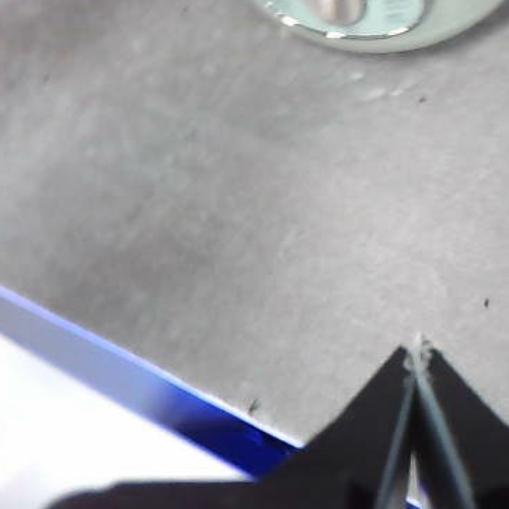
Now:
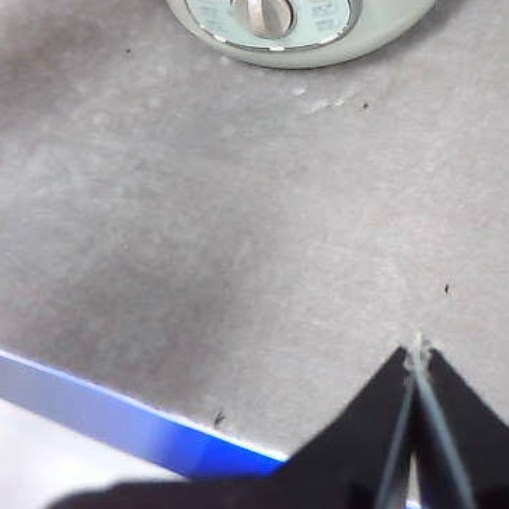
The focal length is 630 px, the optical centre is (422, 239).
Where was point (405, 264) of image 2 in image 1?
[448, 272]
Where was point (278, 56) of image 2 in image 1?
[342, 41]
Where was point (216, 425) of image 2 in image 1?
[251, 412]
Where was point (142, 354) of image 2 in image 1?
[183, 331]
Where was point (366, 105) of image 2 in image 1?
[423, 99]
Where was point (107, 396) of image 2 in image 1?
[147, 368]
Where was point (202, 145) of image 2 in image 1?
[255, 121]
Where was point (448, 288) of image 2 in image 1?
[487, 302]
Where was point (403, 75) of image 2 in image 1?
[464, 70]
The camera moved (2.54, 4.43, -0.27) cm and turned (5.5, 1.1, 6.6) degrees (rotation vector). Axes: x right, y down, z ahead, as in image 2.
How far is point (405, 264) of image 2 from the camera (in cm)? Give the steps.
In image 1: (448, 272)
Lens distortion: small
With the camera's turn undone = (448, 272) rotated by (-5.5, -1.1, -6.6) degrees = (443, 330)
Shift in y = 330 - 264 = 66 px
Pixels from centre = 330 - 239 = 91 px
Depth = (focal length · move down - pixels from centre · move ahead) / shift = (630 · 4.43 - 91 · (-0.27)) / 66 = (2790.9 - (-24.57)) / 66 = 2815.47 / 66 = 42.7 cm
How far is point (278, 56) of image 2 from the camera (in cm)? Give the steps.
In image 1: (342, 41)
Lens distortion: small
With the camera's turn undone = (342, 41) rotated by (-5.5, -1.1, -6.6) degrees = (313, 116)
Shift in y = 116 - 56 = 60 px
Pixels from centre = 116 - 239 = -123 px
Depth = (focal length · move down - pixels from centre · move ahead) / shift = (630 · 4.43 - (-123) · (-0.27)) / 60 = (2790.9 - 33.21) / 60 = 2757.69 / 60 = 46.0 cm
